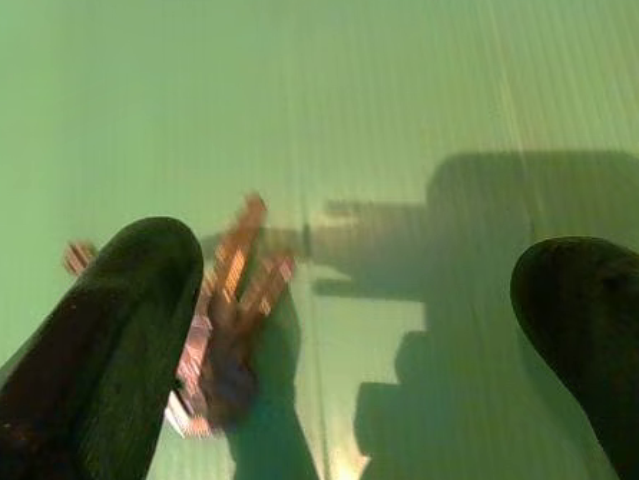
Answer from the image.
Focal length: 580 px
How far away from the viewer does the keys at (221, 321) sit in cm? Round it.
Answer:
13
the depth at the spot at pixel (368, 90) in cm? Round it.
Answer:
14
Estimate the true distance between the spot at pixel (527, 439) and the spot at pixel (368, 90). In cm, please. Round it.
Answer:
8
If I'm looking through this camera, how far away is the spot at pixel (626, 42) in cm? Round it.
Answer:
13
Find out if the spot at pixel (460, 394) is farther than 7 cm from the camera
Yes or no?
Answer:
Yes
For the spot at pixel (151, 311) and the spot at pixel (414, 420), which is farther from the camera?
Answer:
spot at pixel (414, 420)
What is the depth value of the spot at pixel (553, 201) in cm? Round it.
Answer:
12
